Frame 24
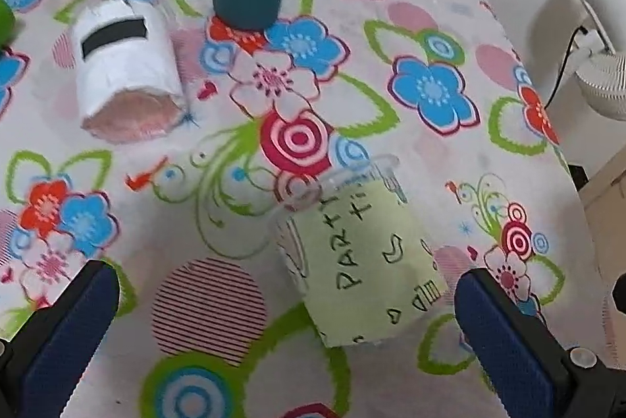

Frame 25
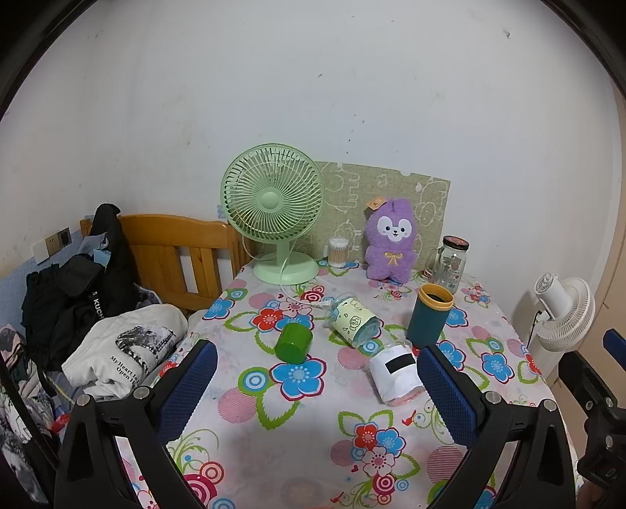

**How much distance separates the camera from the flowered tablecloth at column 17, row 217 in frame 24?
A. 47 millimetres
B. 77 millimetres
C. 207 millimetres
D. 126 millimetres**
C. 207 millimetres

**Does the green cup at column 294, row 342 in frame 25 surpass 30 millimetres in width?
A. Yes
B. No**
A. Yes

